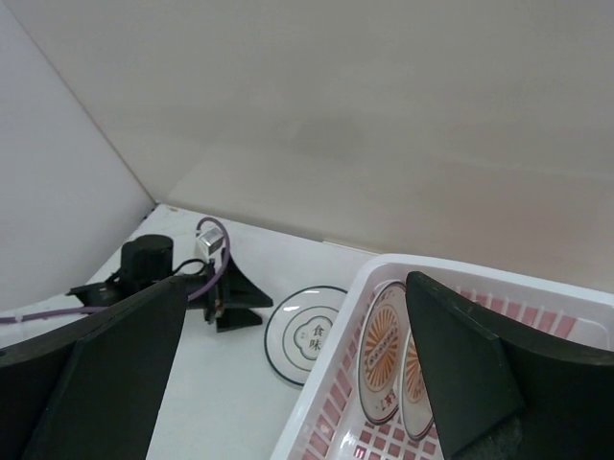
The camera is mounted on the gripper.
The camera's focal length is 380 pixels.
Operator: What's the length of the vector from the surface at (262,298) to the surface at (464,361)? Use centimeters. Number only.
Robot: 53.8
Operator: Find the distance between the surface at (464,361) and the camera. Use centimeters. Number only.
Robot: 9.3
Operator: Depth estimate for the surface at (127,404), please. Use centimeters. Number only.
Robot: 10.0
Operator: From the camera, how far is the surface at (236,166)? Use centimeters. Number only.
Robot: 72.5
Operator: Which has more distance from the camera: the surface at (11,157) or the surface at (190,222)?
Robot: surface at (190,222)
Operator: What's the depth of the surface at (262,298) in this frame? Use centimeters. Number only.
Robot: 61.3
